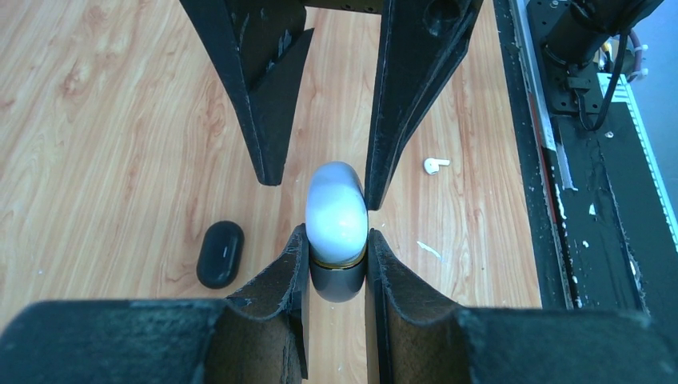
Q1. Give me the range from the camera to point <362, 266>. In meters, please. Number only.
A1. 0.125

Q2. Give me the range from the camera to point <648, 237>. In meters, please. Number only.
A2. 0.372

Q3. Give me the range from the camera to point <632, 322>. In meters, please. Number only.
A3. 0.034

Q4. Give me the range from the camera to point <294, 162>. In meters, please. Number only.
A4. 0.396

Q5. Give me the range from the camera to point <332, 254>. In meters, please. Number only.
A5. 0.118

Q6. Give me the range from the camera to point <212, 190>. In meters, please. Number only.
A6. 0.379

